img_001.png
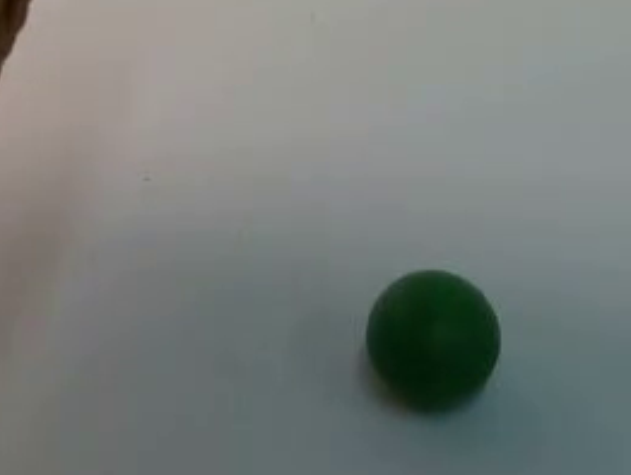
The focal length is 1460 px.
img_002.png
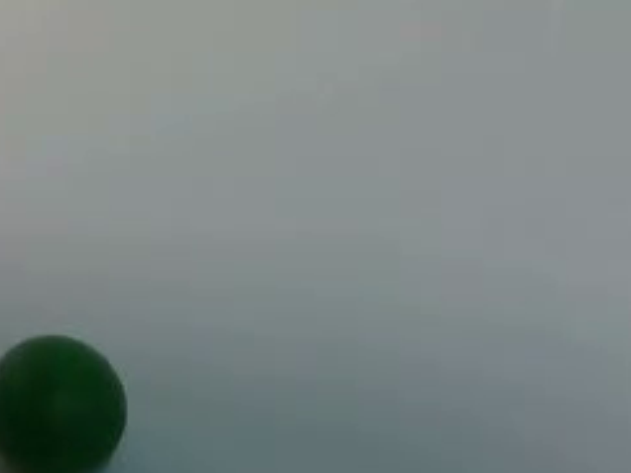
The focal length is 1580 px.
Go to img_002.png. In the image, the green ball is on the left.
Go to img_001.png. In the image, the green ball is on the right.
